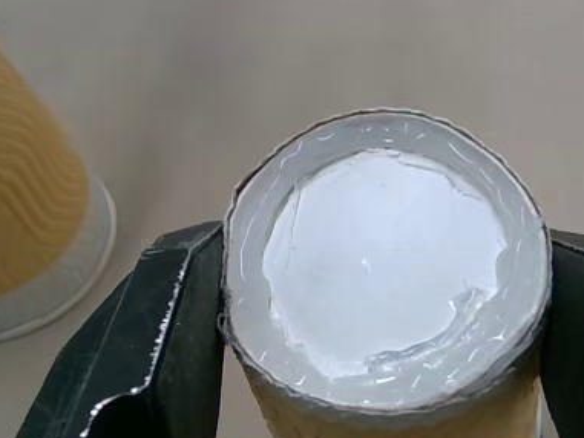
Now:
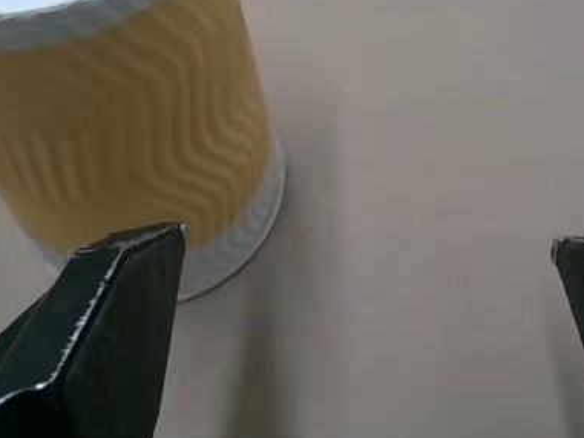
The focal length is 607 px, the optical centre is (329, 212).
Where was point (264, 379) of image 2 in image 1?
out of view
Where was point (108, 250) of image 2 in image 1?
on the gripper
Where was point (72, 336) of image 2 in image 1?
on the gripper
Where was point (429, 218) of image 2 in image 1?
out of view
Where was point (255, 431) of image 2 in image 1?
out of view
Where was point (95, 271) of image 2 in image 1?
on the gripper
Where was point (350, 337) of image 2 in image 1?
out of view
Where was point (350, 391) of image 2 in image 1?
out of view
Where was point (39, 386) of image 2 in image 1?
on the gripper
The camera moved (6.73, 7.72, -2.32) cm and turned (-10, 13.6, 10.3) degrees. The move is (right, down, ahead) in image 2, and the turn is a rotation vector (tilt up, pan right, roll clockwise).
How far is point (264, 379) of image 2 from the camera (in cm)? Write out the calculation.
In image 1: out of view, so can't triangulate
Estimated depth ≈ 15.3 cm
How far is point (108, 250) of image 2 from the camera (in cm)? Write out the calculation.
In image 1: it moves with the camera, so can't triangulate
Estimated depth ≈ 7.6 cm
